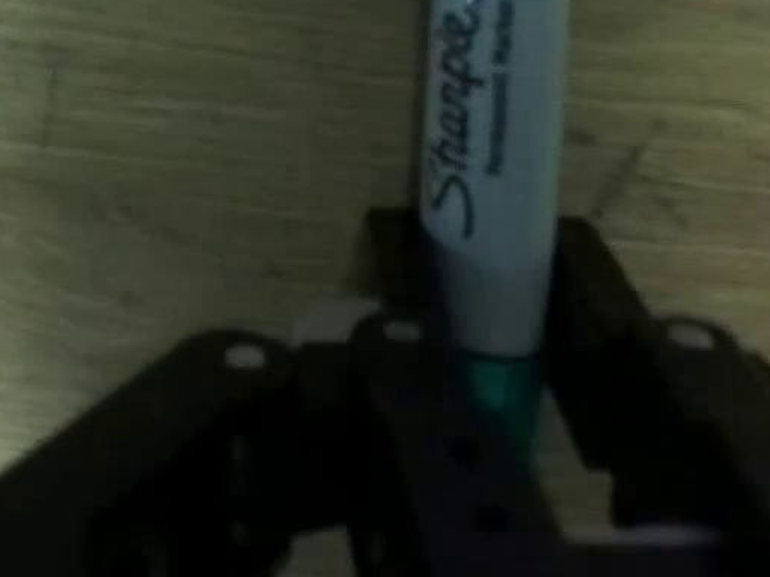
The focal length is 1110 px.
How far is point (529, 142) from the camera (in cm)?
14.7
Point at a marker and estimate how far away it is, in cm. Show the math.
Location: (498, 17)
Endpoints: (426, 29), (566, 37)
Apparent size = √((566 − 426)² + (37 − 29)²) = 140 px
True size ≈ 1.8 cm
Distance from the camera = focal length × true size / apparent size = 1110 × 1.8 / 140 = 14.3 cm
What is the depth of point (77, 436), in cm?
10.6
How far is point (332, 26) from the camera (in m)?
0.165
